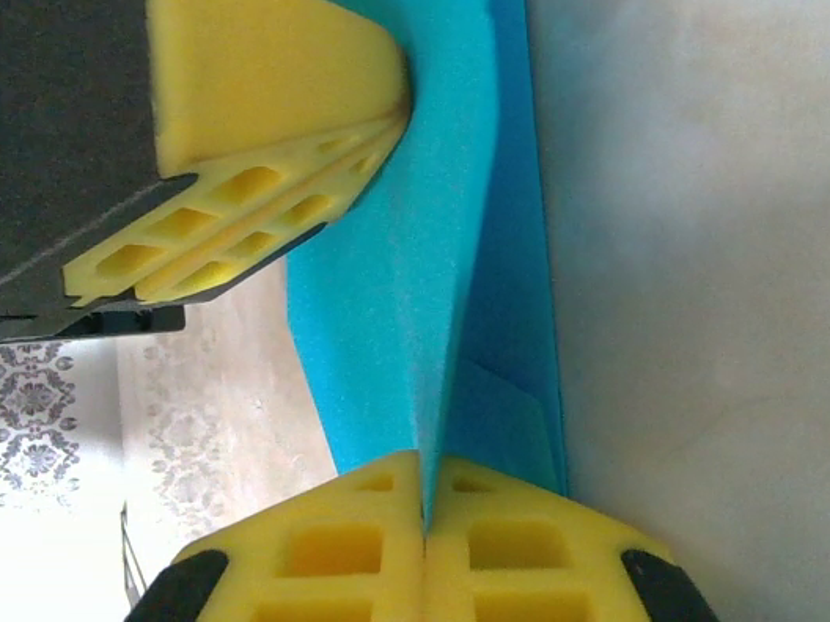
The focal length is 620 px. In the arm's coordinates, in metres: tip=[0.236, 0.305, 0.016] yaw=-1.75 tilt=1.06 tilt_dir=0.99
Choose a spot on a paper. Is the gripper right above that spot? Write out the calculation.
Paper: pixel (420, 182)
Going straight down, the gripper lands at: (483, 467)
Error right in the picture ≈ -0.007 m
Error up in the picture ≈ 0.045 m
Picture right, in the arm's axes = (cos(yaw), sin(yaw)) = (cos(-1.75), sin(-1.75)) = (-0.178, -0.984)
Picture up, in the arm's axes = (-sin(yaw), cos(yaw)) = (0.984, -0.178)
Move = error right × picture right + error up × picture up = -0.007 × (-0.178, -0.984) + 0.045 × (0.984, -0.178) = (0.046, -0.001) m
Goal = tip + move = (0.236, 0.305) + (0.046, -0.001) = (0.282, 0.304) m
Distance to move = √(0.046² + (-0.001)²) = 0.046 m
Lined up (within 0.02 m)? 0.046 ≥ 0.02, so no
